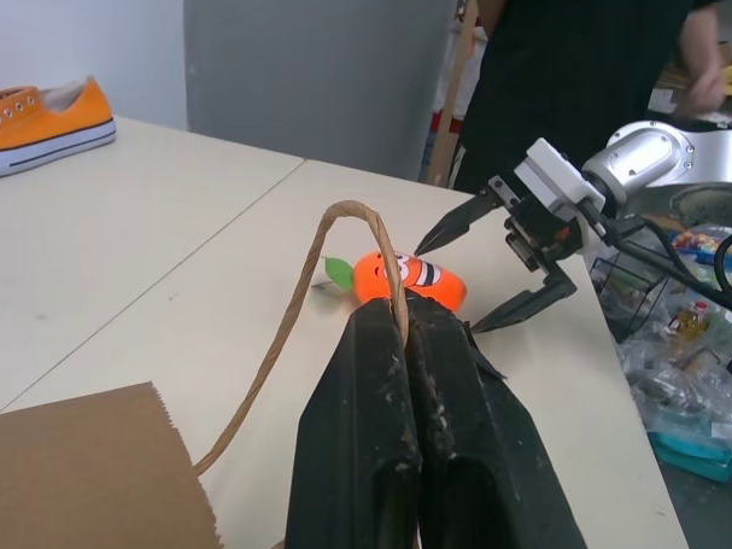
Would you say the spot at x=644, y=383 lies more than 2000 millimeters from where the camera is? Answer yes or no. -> no
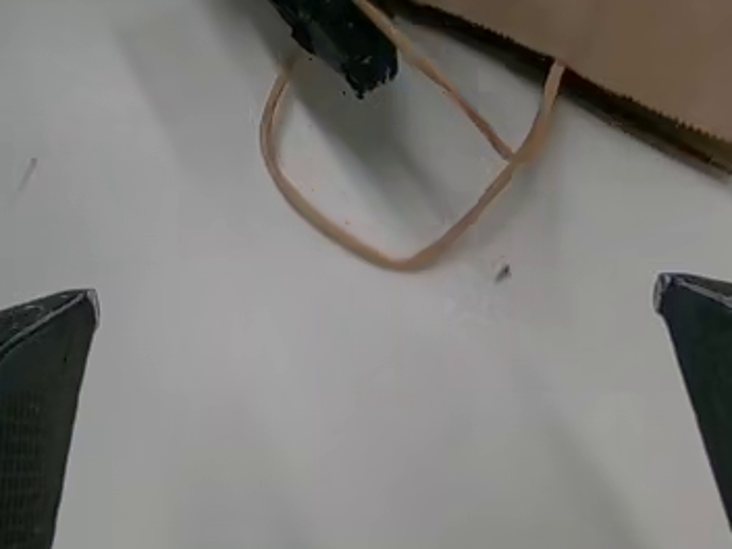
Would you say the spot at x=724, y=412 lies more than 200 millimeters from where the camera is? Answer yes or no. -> no
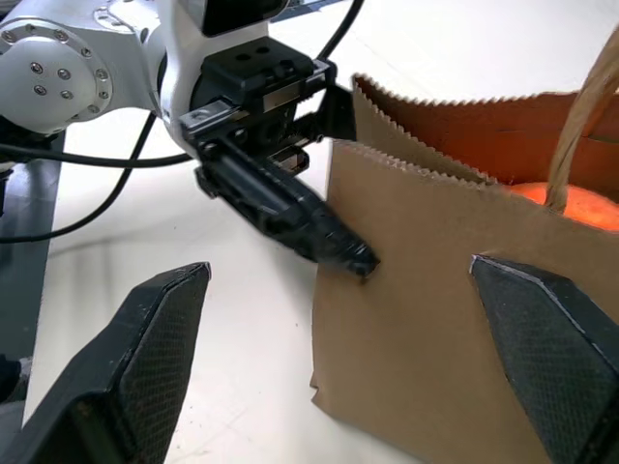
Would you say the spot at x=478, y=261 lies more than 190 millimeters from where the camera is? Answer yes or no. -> no
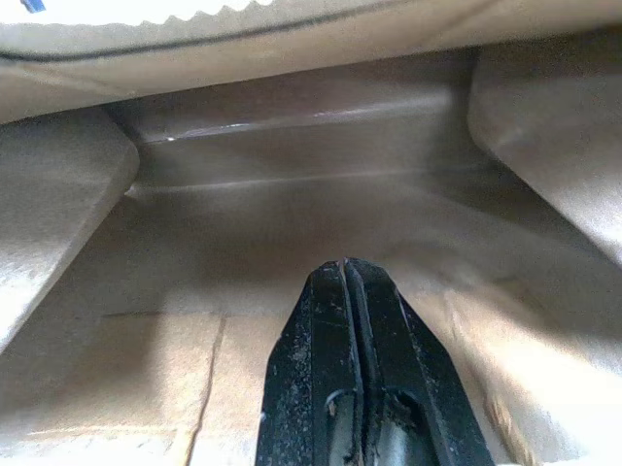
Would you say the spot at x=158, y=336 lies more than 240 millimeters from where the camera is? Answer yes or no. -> no
